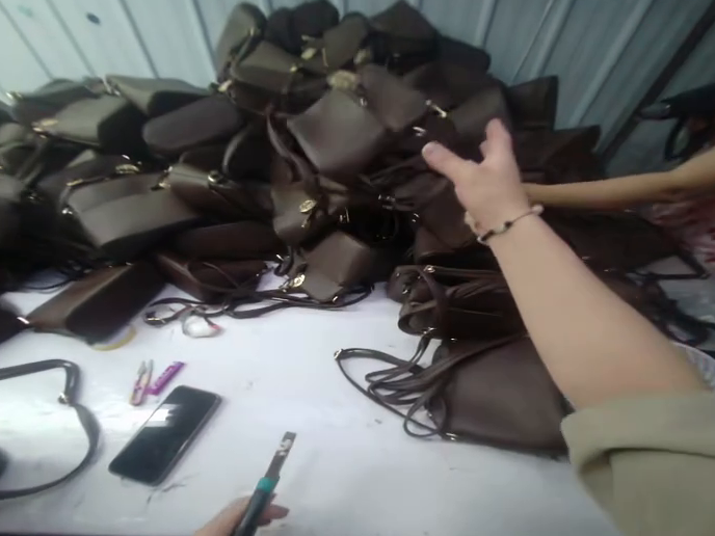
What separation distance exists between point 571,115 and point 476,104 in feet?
2.813

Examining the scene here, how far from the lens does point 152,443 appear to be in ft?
1.361

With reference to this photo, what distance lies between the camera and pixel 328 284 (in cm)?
66.0

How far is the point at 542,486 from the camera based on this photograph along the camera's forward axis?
347 millimetres

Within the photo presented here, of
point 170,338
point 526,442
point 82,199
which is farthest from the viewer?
point 82,199

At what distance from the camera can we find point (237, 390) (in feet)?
1.645

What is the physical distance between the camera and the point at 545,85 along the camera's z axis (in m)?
1.011

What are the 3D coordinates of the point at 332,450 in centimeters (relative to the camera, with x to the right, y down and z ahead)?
(-3.6, 34.3, 41.8)

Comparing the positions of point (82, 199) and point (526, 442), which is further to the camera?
point (82, 199)

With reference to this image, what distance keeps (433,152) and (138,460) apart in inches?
24.13

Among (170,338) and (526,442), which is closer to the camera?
(526,442)

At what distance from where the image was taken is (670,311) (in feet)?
1.900

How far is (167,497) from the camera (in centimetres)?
36.3

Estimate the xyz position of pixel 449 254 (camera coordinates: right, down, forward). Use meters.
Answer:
(0.159, -0.028, 0.585)

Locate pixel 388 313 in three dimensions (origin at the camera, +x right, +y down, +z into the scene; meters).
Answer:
(0.060, 0.123, 0.642)

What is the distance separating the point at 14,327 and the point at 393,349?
69.7cm

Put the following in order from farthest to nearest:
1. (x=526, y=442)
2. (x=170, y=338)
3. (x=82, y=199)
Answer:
(x=82, y=199), (x=170, y=338), (x=526, y=442)

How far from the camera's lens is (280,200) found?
73.8 cm

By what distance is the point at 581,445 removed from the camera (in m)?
0.222

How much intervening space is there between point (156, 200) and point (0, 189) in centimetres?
25.6

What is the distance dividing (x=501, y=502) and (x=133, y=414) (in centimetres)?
53.3

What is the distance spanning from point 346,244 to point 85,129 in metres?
0.635

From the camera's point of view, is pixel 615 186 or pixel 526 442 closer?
pixel 526 442
